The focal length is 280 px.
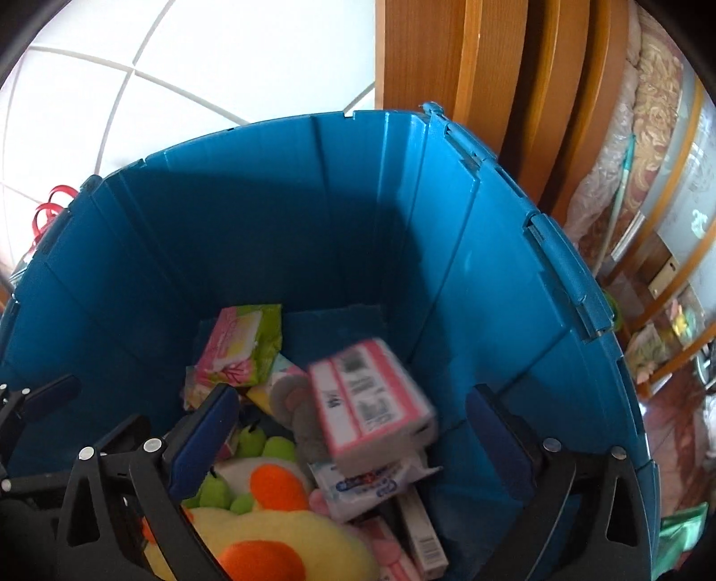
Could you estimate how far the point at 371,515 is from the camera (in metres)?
0.215

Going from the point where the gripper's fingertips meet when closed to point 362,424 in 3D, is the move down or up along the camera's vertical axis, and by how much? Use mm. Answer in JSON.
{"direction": "down", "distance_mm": 63}

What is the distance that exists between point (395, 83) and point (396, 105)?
0.123 feet

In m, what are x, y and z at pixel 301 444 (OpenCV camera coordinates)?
(-0.050, 0.138, 0.247)

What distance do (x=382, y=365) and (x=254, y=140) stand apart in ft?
0.836

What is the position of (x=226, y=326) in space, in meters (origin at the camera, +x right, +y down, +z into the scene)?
(-0.182, 0.030, 0.370)

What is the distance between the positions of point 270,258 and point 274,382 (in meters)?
0.156

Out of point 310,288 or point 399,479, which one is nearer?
point 399,479

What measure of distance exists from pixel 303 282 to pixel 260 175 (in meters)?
0.166

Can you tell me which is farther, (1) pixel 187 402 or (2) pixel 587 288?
(1) pixel 187 402

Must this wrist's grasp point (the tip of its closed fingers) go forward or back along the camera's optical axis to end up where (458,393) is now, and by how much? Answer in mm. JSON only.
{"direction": "forward", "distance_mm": 57}

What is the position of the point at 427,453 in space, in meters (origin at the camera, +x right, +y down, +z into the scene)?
(0.074, 0.147, 0.238)

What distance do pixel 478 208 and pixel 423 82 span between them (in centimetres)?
30.7

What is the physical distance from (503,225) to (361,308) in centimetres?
30.8

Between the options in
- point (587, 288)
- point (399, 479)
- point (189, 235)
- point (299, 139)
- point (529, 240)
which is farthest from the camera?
point (189, 235)

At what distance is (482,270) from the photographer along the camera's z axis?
0.496ft

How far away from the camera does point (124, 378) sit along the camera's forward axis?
22.8 cm

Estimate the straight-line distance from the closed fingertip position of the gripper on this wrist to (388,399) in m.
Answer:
0.112

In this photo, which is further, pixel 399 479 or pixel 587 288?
pixel 399 479

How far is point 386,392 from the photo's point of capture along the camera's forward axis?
23.5 centimetres

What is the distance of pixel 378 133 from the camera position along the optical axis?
233 mm

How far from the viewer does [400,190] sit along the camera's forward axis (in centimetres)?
27.6

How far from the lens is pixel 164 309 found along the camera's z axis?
326mm

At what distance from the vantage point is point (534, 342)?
0.107m

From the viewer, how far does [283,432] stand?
297mm

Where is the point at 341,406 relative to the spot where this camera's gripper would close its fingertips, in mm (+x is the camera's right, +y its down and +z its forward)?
(-11, 54, 106)

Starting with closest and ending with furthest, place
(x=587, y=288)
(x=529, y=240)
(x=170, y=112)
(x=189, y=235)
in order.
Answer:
(x=587, y=288) → (x=529, y=240) → (x=189, y=235) → (x=170, y=112)
